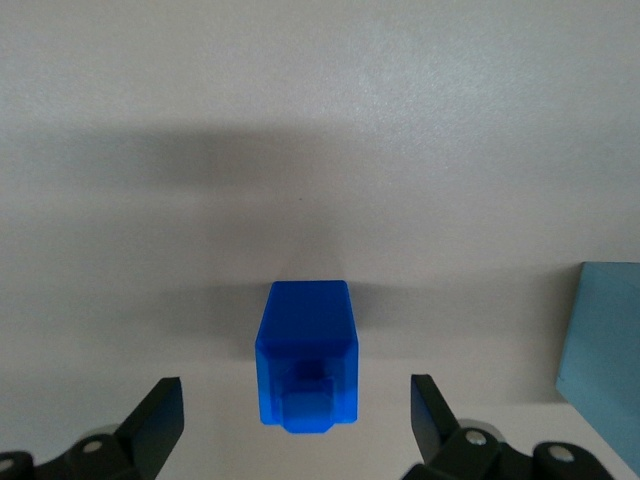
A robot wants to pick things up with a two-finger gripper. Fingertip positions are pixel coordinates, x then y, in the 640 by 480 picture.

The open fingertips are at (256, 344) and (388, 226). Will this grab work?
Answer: No

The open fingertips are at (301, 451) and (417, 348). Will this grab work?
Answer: No

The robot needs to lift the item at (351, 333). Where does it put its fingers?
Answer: [[239, 362], [377, 361]]

